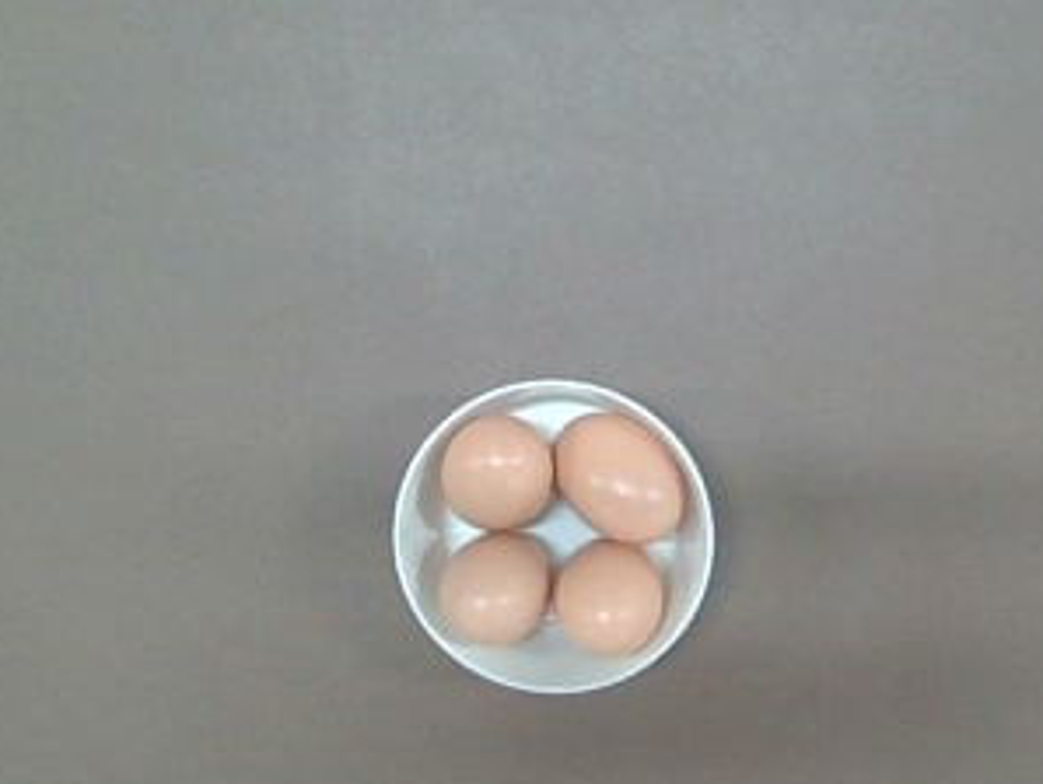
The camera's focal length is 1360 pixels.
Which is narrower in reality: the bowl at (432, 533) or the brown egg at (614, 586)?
The brown egg.

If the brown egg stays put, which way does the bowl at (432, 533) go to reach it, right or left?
Right.

